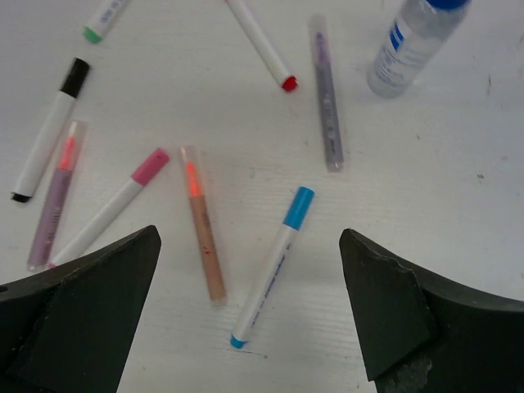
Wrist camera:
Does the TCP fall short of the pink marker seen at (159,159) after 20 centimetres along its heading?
No.
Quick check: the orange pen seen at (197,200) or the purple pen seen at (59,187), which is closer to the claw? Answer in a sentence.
It's the orange pen.
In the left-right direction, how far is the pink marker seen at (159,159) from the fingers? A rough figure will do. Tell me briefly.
Roughly 7 centimetres to the left.
